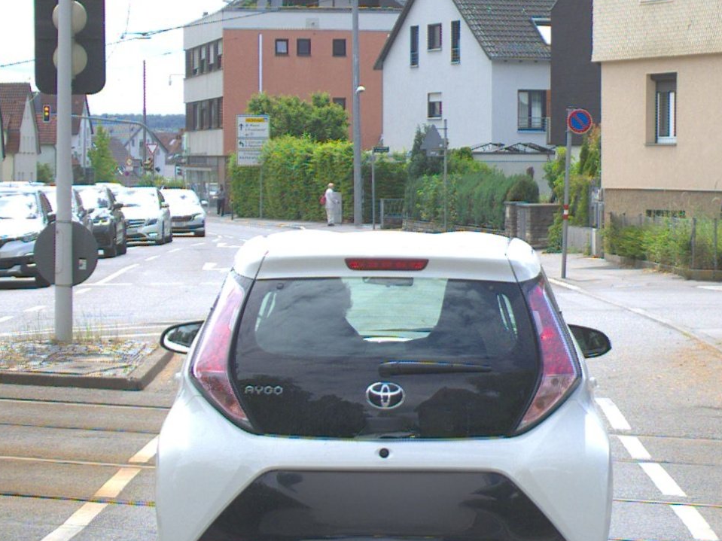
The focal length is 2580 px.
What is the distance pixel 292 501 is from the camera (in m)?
8.47

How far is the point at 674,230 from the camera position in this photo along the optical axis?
4558 centimetres

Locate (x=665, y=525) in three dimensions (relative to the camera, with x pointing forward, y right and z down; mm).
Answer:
(12889, 1526, 1269)

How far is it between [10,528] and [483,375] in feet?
15.1

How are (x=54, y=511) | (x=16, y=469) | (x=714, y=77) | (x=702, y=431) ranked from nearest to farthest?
1. (x=54, y=511)
2. (x=16, y=469)
3. (x=702, y=431)
4. (x=714, y=77)

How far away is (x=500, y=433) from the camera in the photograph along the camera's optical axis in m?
8.51

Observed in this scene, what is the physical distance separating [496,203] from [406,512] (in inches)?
2571

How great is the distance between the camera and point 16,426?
17.7 metres

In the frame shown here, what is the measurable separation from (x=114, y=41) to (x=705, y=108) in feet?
87.4

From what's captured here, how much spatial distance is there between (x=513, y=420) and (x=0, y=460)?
7.56m

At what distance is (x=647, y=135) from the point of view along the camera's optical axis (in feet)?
167

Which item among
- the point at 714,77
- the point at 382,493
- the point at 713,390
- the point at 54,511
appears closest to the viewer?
the point at 382,493

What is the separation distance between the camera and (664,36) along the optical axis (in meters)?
49.8

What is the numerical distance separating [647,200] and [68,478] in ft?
122

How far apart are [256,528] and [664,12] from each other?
42.1m

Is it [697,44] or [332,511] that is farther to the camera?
[697,44]

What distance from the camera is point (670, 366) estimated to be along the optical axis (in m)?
23.0

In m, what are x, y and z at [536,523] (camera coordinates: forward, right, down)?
(8.54, 0.58, 0.83)

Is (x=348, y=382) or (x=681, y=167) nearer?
(x=348, y=382)

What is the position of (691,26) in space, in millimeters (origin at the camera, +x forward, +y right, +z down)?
(48776, 6280, -4599)

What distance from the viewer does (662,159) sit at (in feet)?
165

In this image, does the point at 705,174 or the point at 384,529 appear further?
the point at 705,174

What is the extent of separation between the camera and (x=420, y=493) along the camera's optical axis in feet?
27.8
